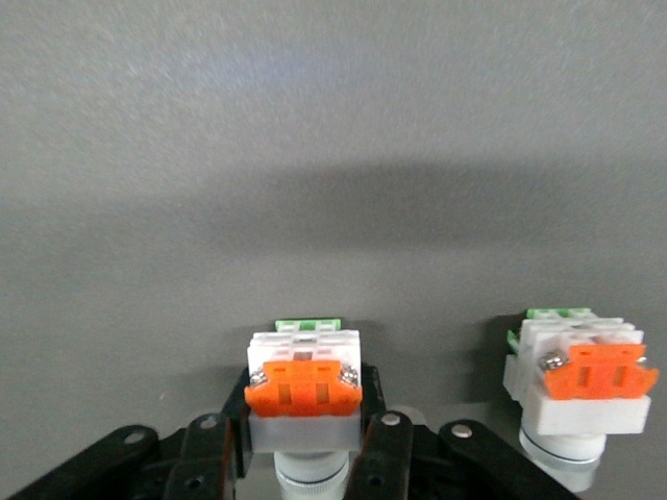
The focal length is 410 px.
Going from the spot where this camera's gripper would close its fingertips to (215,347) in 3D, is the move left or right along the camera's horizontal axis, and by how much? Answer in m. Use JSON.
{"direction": "left", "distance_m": 0.036}

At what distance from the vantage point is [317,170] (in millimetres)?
136

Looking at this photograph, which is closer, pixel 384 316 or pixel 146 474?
pixel 146 474

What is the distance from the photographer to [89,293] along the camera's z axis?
14.7 cm

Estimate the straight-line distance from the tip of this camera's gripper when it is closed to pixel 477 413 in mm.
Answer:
69

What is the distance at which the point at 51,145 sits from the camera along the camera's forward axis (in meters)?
0.132

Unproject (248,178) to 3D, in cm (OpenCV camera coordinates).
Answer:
(-3.0, -2.6, 13.6)

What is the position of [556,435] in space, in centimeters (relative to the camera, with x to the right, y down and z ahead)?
(7.6, 6.3, 13.8)

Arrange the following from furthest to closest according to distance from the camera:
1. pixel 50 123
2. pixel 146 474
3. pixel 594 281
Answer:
pixel 594 281 → pixel 50 123 → pixel 146 474

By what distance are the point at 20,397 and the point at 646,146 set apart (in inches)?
9.87

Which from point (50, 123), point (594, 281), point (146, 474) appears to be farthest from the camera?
point (594, 281)

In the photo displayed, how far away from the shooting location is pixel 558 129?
0.134 m

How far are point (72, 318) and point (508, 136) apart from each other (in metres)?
0.169

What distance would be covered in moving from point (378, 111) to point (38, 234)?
0.411 ft

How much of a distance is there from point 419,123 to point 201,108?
7.1cm

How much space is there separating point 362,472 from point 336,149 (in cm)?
9.5

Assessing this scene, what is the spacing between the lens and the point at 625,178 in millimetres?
139

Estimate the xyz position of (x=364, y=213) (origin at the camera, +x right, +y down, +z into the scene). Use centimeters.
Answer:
(1.0, -1.4, 14.1)

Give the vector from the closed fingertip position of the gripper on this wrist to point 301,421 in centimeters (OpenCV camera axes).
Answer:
(-0.1, -1.0, -3.8)

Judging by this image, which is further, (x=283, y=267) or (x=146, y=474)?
(x=283, y=267)

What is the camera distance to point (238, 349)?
155mm

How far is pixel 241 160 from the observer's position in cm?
13.5

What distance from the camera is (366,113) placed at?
0.131 metres

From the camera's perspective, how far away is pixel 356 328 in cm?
15.4

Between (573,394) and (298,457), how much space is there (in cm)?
9.2

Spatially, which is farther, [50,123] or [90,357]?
[90,357]

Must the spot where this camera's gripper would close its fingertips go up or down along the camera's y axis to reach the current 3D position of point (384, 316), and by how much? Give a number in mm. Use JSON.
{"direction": "up", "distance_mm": 39}
